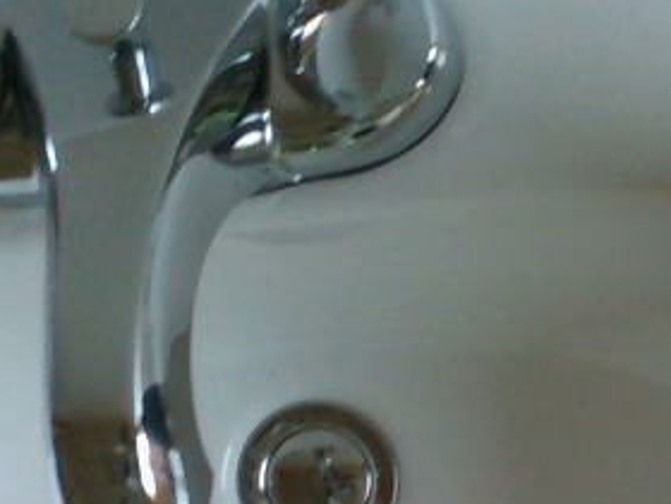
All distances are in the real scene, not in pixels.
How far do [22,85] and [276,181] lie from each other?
0.060 m

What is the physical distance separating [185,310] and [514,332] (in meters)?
0.082

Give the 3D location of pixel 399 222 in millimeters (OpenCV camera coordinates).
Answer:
(15, -7, 347)

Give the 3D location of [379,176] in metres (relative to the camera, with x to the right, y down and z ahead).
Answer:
(0.011, -0.018, 0.349)

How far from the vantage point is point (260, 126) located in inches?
13.11

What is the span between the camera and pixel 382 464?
34.0cm

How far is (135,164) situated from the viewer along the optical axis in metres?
0.309

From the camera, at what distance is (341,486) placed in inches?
13.41

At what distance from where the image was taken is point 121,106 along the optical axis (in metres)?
0.319

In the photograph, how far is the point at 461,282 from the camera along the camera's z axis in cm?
34.3

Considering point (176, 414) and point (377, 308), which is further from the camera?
point (377, 308)

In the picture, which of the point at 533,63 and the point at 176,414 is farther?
the point at 533,63

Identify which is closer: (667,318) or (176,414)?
(176,414)

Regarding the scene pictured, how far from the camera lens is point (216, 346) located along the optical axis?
1.147 feet

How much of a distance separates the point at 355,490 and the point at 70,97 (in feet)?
0.359

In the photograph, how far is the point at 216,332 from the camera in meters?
0.350

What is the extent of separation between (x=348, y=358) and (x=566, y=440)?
2.17 inches

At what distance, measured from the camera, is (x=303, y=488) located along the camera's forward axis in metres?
0.342

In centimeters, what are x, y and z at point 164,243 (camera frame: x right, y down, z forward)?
(-3.5, -0.2, 30.0)

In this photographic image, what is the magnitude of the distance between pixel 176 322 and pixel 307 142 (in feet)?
0.204
